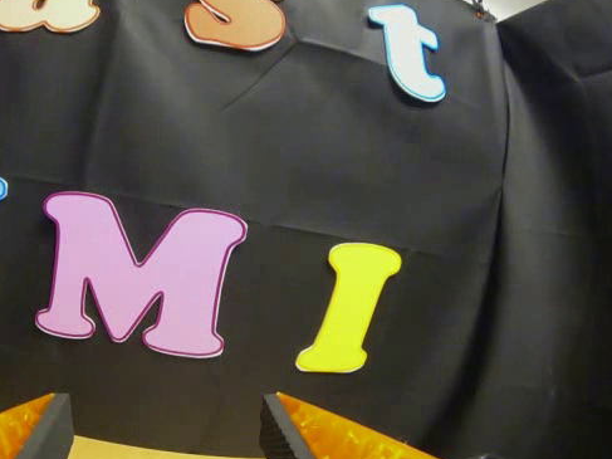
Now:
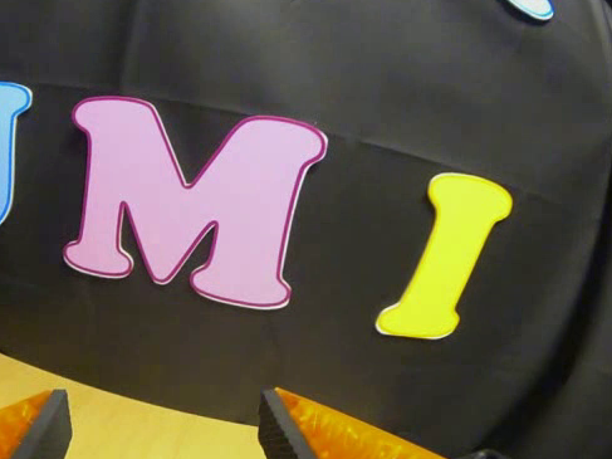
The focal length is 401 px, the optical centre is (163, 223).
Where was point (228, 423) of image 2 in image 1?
[185, 454]
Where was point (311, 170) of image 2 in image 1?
[234, 250]
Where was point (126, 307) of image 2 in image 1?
[89, 362]
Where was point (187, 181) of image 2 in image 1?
[138, 261]
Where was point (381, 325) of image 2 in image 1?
[300, 364]
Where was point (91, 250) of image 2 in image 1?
[59, 317]
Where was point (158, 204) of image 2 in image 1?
[115, 279]
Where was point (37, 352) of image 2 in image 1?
[9, 404]
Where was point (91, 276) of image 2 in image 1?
[59, 337]
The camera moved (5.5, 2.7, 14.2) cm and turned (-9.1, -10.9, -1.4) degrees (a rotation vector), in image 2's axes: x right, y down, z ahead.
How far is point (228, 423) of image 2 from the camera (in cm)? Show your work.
Match in image 1: (185, 454)
Lens distortion: too large to triangulate
Depth by eye ≈ 64.1 cm
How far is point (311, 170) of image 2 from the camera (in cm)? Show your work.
Match in image 1: (234, 250)
Lens distortion: too large to triangulate
Depth by eye ≈ 50.5 cm
